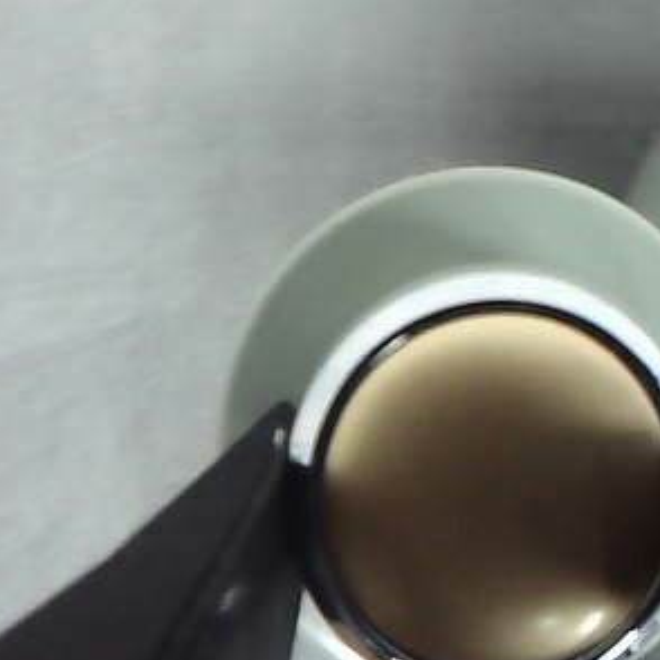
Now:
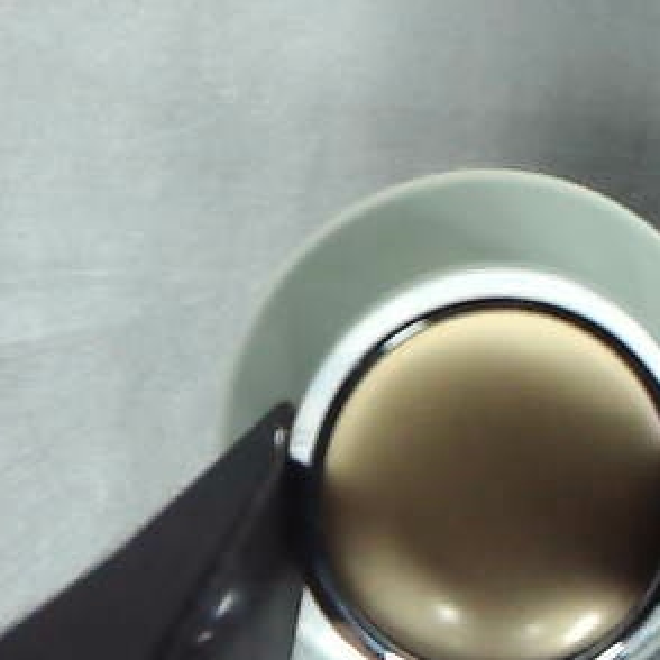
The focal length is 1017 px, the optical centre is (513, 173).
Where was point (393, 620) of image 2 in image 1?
moved
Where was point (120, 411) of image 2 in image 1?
[44, 441]
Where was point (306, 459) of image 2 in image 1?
on the gripper
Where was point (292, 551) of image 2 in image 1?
on the gripper
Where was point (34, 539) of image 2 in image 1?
out of view
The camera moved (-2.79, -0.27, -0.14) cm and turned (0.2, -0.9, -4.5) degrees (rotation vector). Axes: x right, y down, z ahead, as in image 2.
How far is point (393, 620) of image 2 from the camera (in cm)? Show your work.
Same point in image 1: it moved, so can't triangulate
Depth ≈ 10.1 cm
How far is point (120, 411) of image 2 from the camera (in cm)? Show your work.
Same point in image 1: (44, 441)
Lens distortion: small
With the camera's turn undone = (44, 441) rotated by (-0.2, 0.9, 4.5) degrees = (43, 406)
Disparity in x = 43 - 120 = -77 px
Pixels from centre = 43 - 513 = -470 px
Depth = (focal length * move right - pixels from centre * move ahead) / disparity = (1017 * (-2.79) - (-470) * (-0.14)) / (-77) = (-2837.43 - 65.8) / (-77) = -2903.23 / (-77) = 37.7 cm
